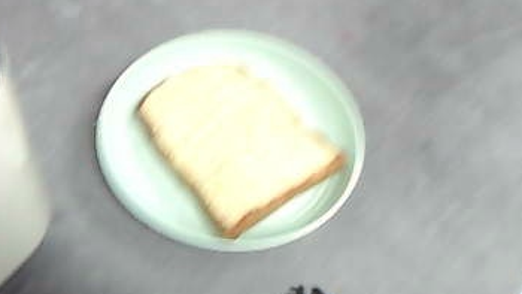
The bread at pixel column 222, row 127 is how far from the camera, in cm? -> Roughly 53.1 centimeters.
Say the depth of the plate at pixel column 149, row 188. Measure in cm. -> Somewhere near 50.1 centimeters.
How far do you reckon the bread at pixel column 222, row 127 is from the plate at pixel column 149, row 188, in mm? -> They're about 75 millimeters apart.
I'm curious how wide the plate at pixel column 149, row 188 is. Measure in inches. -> Close to 8.2 inches.
